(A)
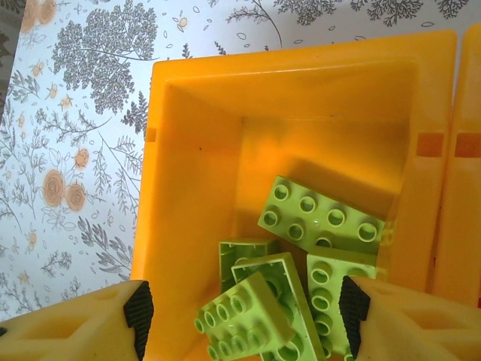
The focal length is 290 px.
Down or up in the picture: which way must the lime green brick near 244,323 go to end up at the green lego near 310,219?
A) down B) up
B
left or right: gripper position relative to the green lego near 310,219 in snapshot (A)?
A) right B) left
B
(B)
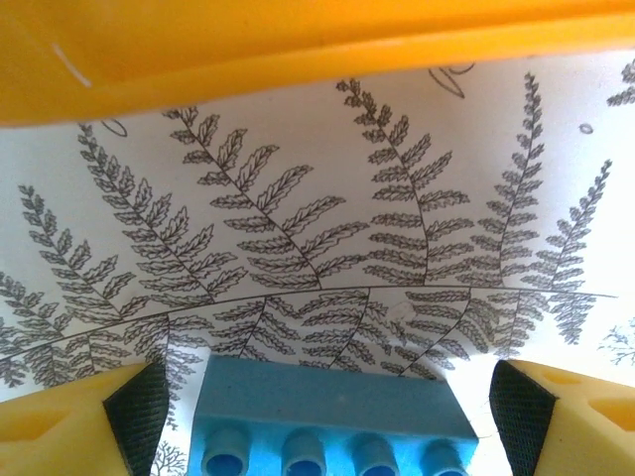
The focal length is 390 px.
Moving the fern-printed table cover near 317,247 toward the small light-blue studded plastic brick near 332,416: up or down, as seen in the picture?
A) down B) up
A
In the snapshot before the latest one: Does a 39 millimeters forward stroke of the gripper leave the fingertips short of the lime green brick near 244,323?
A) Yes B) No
B
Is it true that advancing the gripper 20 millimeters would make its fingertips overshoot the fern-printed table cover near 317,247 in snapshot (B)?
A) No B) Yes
B
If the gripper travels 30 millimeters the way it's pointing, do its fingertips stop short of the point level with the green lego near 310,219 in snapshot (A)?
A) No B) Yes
B
